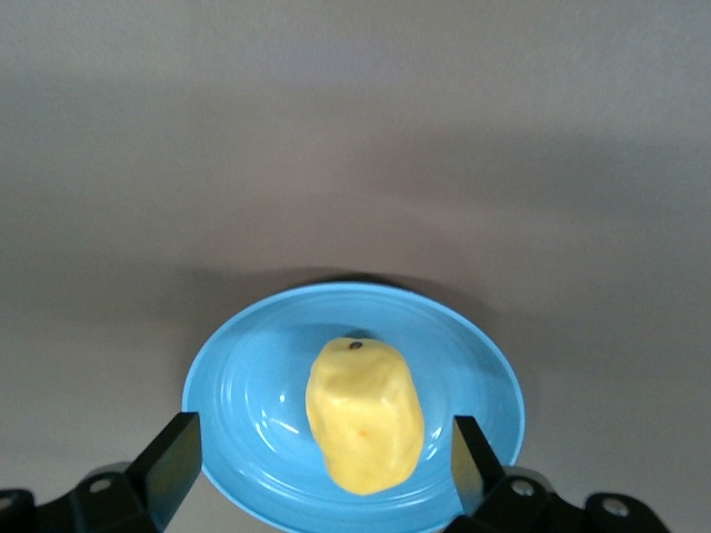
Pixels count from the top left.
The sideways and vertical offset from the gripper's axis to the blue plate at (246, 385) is 57mm to the left and 24mm down.
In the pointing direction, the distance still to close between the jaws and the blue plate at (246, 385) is 98mm.
